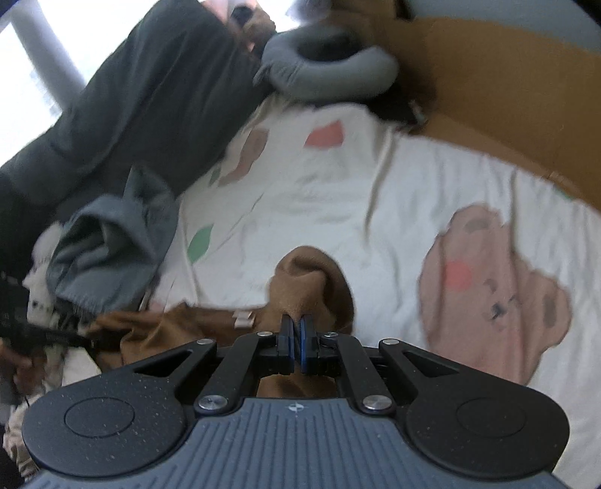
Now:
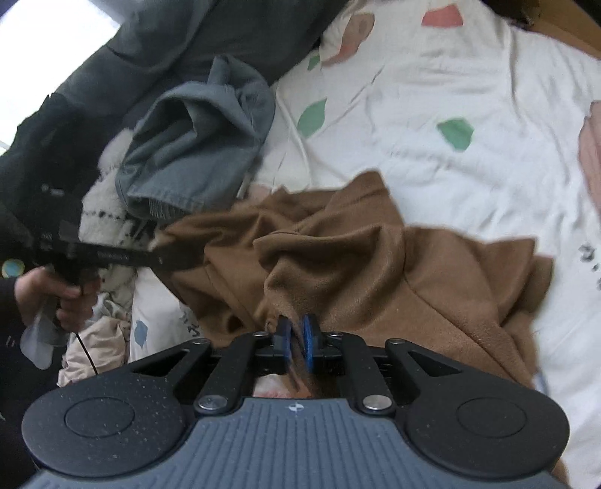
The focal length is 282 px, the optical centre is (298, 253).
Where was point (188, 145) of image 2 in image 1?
[102, 257]
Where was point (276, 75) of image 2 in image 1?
[182, 187]
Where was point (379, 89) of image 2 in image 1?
[256, 217]
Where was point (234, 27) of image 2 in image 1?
[150, 138]
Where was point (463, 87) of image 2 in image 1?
[324, 216]
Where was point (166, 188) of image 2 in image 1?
[85, 293]
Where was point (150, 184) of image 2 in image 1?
[73, 286]
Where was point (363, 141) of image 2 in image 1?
[232, 272]
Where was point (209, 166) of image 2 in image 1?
[118, 279]
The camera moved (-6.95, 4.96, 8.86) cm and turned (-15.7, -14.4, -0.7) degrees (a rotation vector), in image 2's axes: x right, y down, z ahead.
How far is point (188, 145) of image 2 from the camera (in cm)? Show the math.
Same point in image 1: (102, 257)
Lens distortion: too large to triangulate
Estimated depth: about 39.2 cm
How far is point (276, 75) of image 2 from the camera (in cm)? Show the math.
Same point in image 1: (182, 187)
Lens distortion: too large to triangulate
Estimated depth: about 51.4 cm
